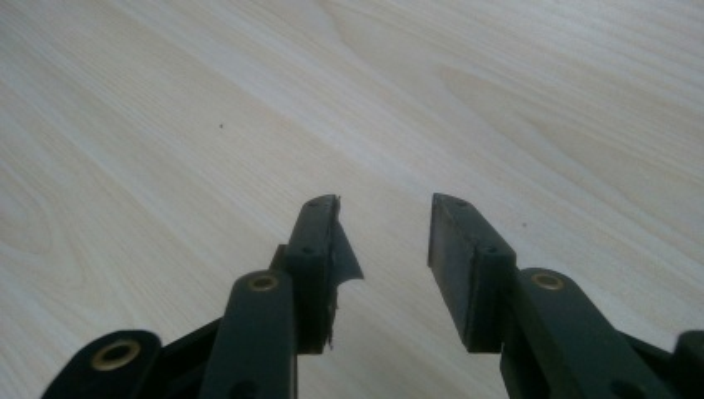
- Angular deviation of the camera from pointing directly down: 18°
